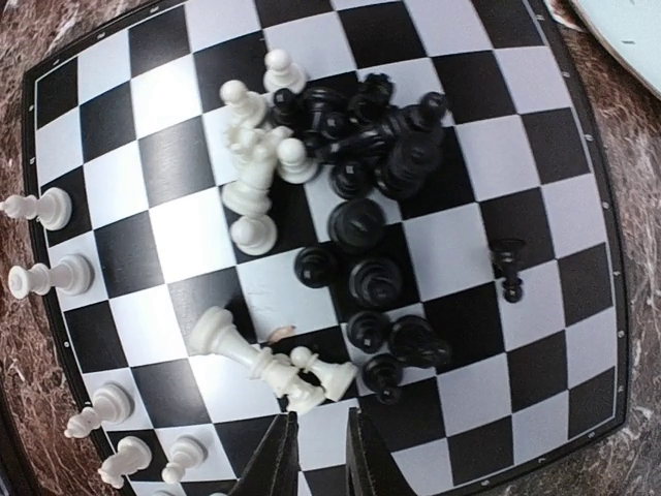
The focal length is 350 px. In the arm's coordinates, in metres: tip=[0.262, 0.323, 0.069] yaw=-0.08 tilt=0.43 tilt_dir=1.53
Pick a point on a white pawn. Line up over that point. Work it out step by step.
White pawn: pixel (111, 407)
Going straight down, the gripper lands at: (324, 394)
Error right in the image ≈ -0.094 m
Error up in the image ≈ -0.018 m
Image right, in the arm's axes = (cos(yaw), sin(yaw)) = (cos(-0.08), sin(-0.08)) = (0.997, -0.080)
Image up, in the arm's axes = (-sin(yaw), cos(yaw)) = (0.080, 0.997)
Move = error right · image right + error up · image up = -0.094 · (0.997, -0.080) + (-0.018) · (0.080, 0.997) = (-0.095, -0.010) m
Goal = tip + move = (0.262, 0.323) + (-0.095, -0.010) = (0.167, 0.313) m
Distance to move = √((-0.095)² + (-0.010)²) = 0.096 m
Lined up before the move (within 0.02 m)? 0.096 ≥ 0.02, so no
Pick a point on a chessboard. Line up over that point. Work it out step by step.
Chessboard: pixel (125, 116)
Going straight down, the gripper lands at: (324, 394)
Error right in the image ≈ -0.087 m
Error up in the image ≈ 0.110 m
Image right, in the arm's axes = (cos(yaw), sin(yaw)) = (cos(-0.08), sin(-0.08)) = (0.997, -0.080)
Image up, in the arm's axes = (-sin(yaw), cos(yaw)) = (0.080, 0.997)
Move = error right · image right + error up · image up = -0.087 · (0.997, -0.080) + 0.110 · (0.080, 0.997) = (-0.078, 0.117) m
Goal = tip + move = (0.262, 0.323) + (-0.078, 0.117) = (0.184, 0.440) m
Distance to move = √((-0.078)² + 0.117²) = 0.141 m
Lined up before the move (within 0.02 m)? 0.141 ≥ 0.02, so no
